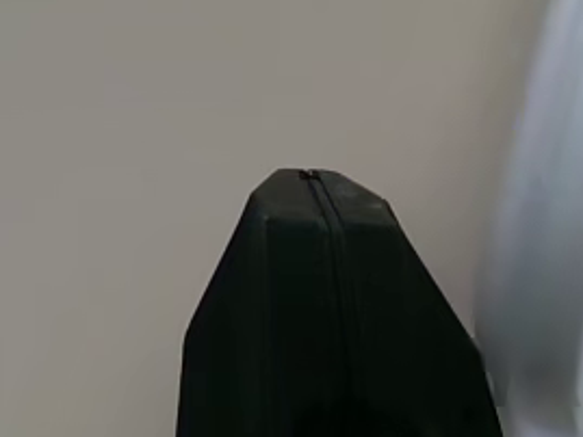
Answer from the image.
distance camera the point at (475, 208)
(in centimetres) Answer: Approximately 17.3 cm.
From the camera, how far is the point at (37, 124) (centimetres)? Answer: Its depth is about 22.9 cm.
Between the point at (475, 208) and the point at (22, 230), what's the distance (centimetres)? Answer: 11.5 cm or so.
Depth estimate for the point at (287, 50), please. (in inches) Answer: Its depth is about 8.1 in.
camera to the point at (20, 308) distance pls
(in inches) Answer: 8.2 in, roughly.
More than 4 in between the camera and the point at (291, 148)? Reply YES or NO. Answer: YES
